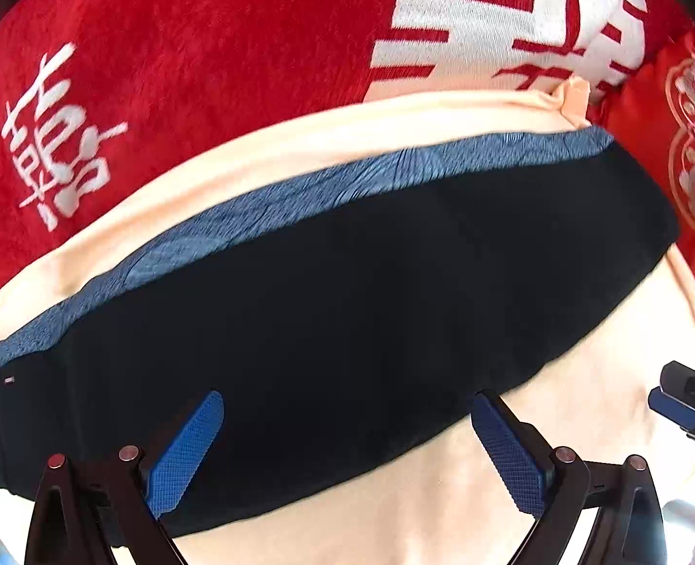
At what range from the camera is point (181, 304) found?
0.550 feet

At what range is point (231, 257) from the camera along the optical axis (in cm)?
17.7

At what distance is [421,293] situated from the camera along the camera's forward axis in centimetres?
16.7

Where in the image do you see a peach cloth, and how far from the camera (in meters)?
[439, 544], 0.106 meters

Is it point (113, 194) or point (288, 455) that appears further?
point (113, 194)

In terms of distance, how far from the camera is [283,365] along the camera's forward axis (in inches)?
6.08

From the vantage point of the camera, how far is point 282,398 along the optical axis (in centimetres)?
14.8

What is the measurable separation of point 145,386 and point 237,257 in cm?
10.6

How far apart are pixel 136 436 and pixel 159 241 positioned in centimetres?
13.7

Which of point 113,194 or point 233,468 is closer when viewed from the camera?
point 233,468

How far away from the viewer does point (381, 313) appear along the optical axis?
16.3 centimetres

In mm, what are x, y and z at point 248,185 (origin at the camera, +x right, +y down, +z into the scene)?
(-69, -69, 192)

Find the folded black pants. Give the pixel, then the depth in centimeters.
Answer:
[343, 322], 16.2 centimeters

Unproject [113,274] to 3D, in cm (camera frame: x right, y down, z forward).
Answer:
(-17.5, -0.9, 17.1)

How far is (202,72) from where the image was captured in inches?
6.10

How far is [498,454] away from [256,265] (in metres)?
0.159

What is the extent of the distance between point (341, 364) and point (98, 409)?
0.186 meters

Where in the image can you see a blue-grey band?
(323, 191)

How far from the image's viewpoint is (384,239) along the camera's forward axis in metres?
0.179
